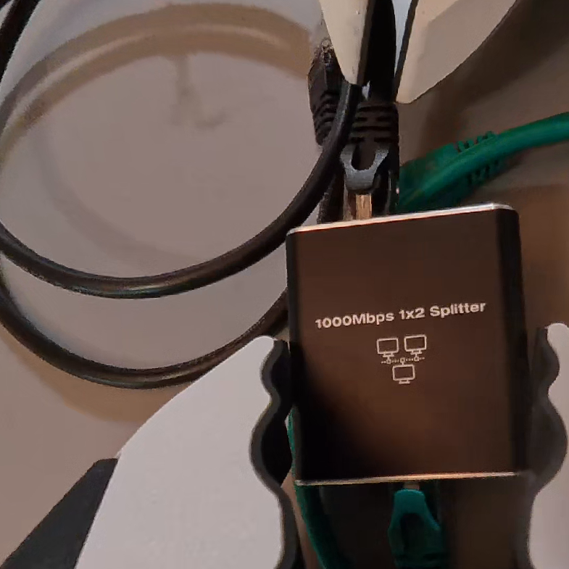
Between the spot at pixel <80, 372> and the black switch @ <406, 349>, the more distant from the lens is the spot at pixel <80, 372>.
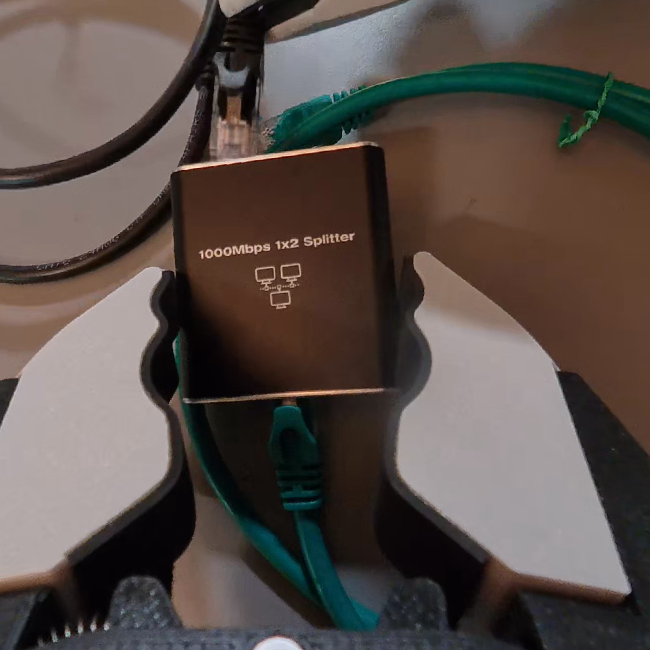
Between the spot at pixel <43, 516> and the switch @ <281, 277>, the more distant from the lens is the switch @ <281, 277>.
